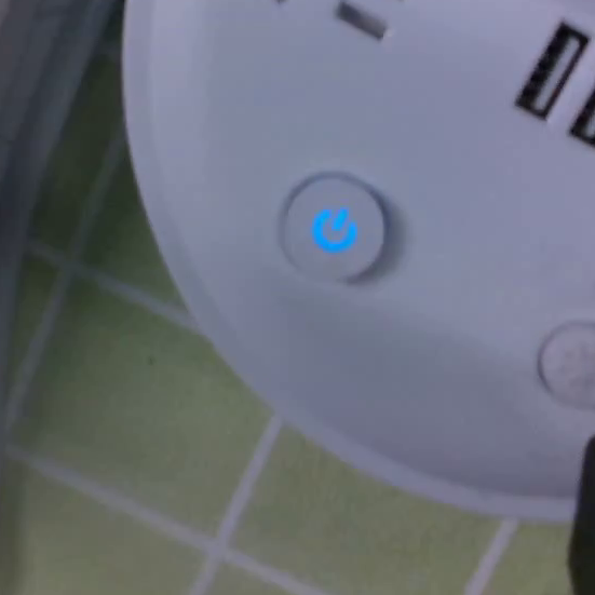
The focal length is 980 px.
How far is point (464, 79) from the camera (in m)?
0.139
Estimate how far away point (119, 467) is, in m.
0.190
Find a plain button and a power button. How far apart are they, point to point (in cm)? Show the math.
Plain button: pixel (584, 366), depth: about 14.4 cm
Power button: pixel (334, 229), depth: about 14.3 cm
Offset across the image: about 4.2 cm
Depth offset = 14.4 - 14.3 = 0.1 cm
Distance = sqrt(offset across the image^2 + depth offset^2) = sqrt(4.2^2 + 0.1^2) = 4.2 cm
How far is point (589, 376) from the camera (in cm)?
14.5
